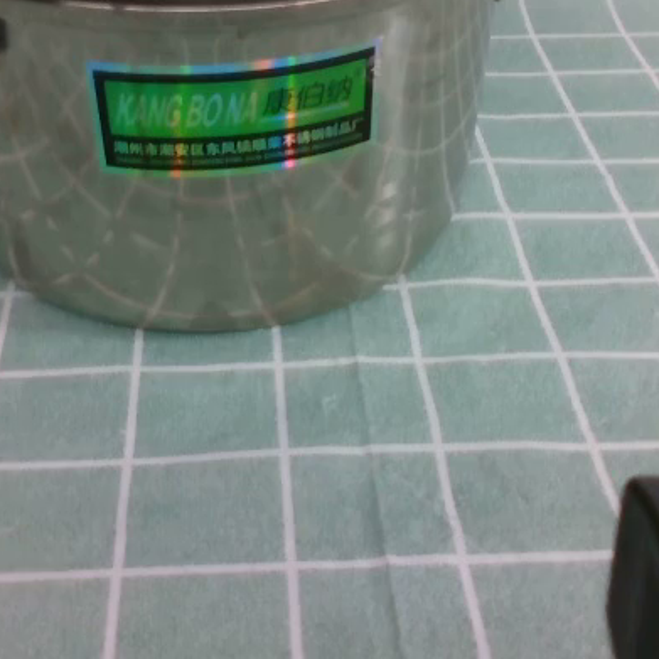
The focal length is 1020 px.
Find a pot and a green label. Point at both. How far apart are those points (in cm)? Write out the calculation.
Pot: pixel (206, 139), depth: about 30.6 cm
Green label: pixel (233, 107), depth: about 30.0 cm
Difference in the image plane: about 1.2 cm
Depth difference = 30.6 - 30.0 = 0.6 cm
Total distance = sqrt(difference in the image plane^2 + depth difference^2) = sqrt(1.2^2 + 0.6^2) = 1.3 cm
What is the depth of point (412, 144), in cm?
34.5
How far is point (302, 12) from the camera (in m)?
0.28
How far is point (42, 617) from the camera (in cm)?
27.9
